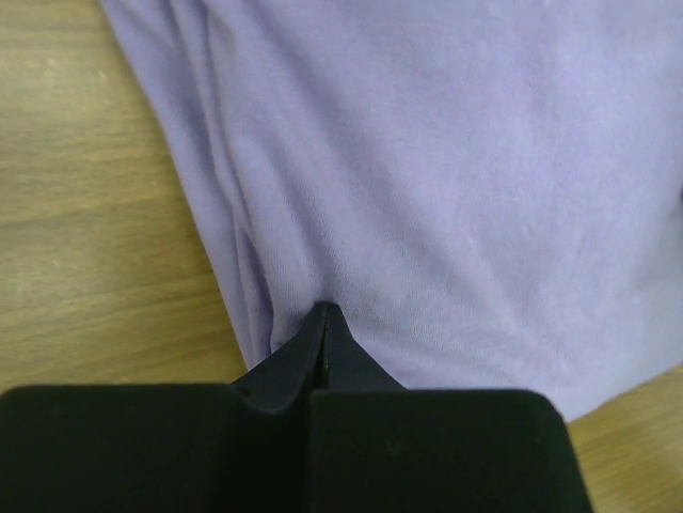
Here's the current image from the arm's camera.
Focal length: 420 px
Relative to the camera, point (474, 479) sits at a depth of 0.029 metres.
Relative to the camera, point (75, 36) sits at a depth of 0.105 metres.
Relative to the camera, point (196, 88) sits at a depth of 0.117 metres.
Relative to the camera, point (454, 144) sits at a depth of 0.140 metres.
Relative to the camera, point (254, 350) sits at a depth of 0.147 metres.
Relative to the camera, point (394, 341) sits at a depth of 0.158 metres.
